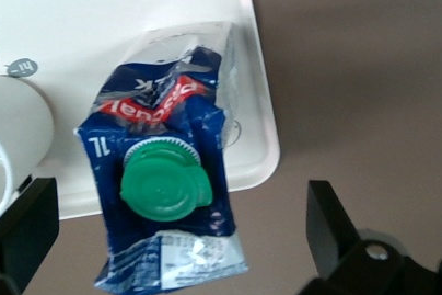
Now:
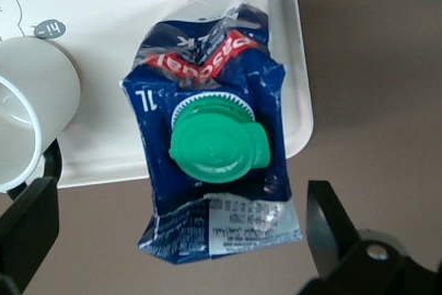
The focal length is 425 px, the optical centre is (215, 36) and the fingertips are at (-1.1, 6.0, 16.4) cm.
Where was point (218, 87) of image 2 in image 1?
[165, 132]
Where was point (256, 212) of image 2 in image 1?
[204, 246]
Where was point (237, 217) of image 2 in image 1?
[187, 252]
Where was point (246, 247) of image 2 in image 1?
[196, 280]
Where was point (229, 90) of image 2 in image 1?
[174, 135]
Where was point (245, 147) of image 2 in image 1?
[189, 188]
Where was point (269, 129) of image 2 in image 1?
[212, 170]
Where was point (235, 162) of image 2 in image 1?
[181, 202]
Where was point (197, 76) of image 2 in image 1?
[149, 120]
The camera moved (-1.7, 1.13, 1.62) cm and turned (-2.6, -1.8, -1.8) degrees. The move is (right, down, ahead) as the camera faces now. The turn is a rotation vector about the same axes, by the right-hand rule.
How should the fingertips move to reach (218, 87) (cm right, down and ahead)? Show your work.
Same point in image 1: (165, 132)
Lens distortion: small
Without the rotation = (165, 132) rotated by (2.6, 1.8, 1.8) degrees = (176, 110)
Disparity in x = 176 - 218 = -42 px
Pixels from centre = 176 - 215 = -39 px
Depth = (focal length * move right - pixels from centre * move ahead) / disparity = (425 * (-1.7) - (-39) * 1.62) / (-42) = (-722.5 - (-63.18)) / (-42) = -659.32 / (-42) = 15.7 cm
Right of the camera = (x - centre x) * depth / focal length = (218 - 215) * 15.7 / 425 = 0.1 cm
Down from the camera = (y - centre y) * depth / focal length = (87 - 36) * 15.7 / 425 = 1.9 cm
From the fingertips = (right, down, depth) - fingertips = (0.1, 1.9, 15.7) - (-1.1, 6.0, 16.4) = (1.2, -4.1, -0.7) cm
Would the fingertips close on that exact spot? no
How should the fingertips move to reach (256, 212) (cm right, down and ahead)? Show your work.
Same point in image 1: (204, 246)
Lens distortion: small
Without the rotation = (204, 246) rotated by (2.6, 1.8, 1.8) degrees = (211, 222)
Disparity in x = 211 - 256 = -45 px
Pixels from centre = 211 - 215 = -4 px
Depth = (focal length * move right - pixels from centre * move ahead) / disparity = (425 * (-1.7) - (-4) * 1.62) / (-45) = (-722.5 - (-6.48)) / (-45) = -716.02 / (-45) = 15.9 cm
Right of the camera = (x - centre x) * depth / focal length = (256 - 215) * 15.9 / 425 = 1.5 cm
Down from the camera = (y - centre y) * depth / focal length = (212 - 36) * 15.9 / 425 = 6.6 cm
From the fingertips = (right, down, depth) - fingertips = (1.5, 6.6, 15.9) - (-1.1, 6.0, 16.4) = (2.6, 0.6, -0.5) cm
Would the fingertips close on that exact spot? maybe
